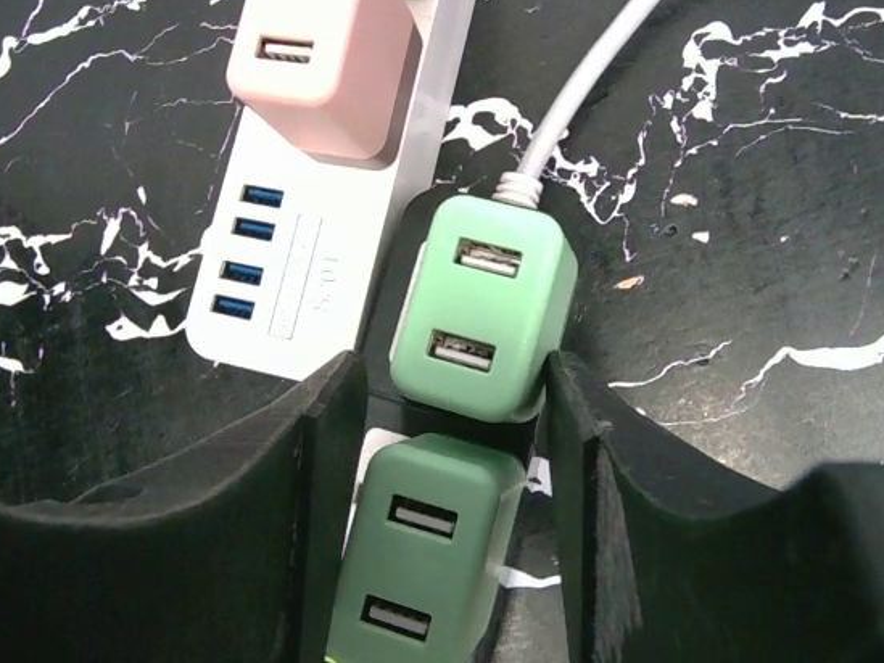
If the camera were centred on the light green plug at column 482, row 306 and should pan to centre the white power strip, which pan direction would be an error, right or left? right
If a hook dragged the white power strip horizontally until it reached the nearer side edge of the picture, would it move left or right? left
